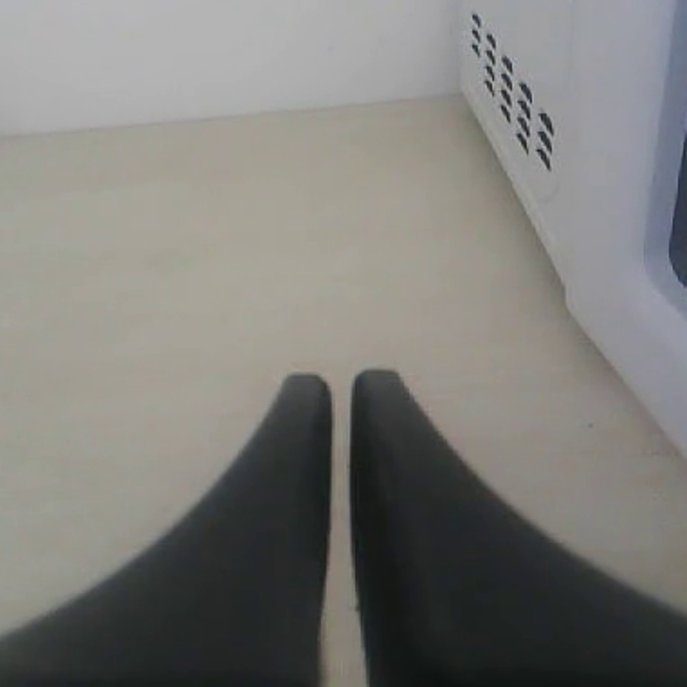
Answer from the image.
> On which side, left or right, of the fingers is the microwave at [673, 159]?
right
> Along the approach axis only, how far from the fingertips to the microwave?
8.3 in
